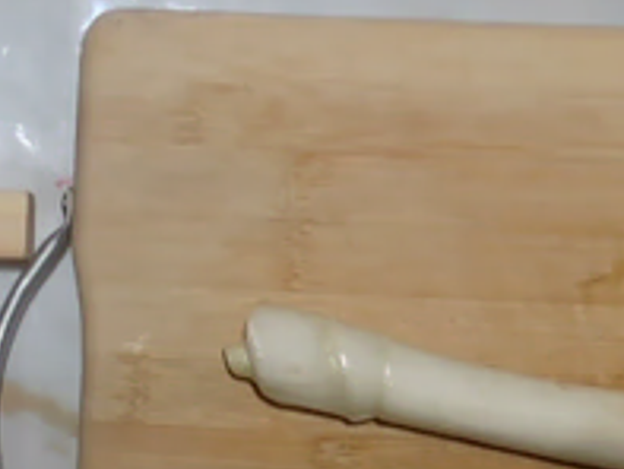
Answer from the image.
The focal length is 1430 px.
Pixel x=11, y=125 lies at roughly 423 millimeters from the camera.
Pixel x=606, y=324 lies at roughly 422 millimeters from the camera.
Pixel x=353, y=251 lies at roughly 414 millimeters from the camera.
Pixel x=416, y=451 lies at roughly 414 millimeters from the camera.
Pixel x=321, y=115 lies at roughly 415 millimeters from the camera.
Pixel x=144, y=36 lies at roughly 410 millimeters from the camera.
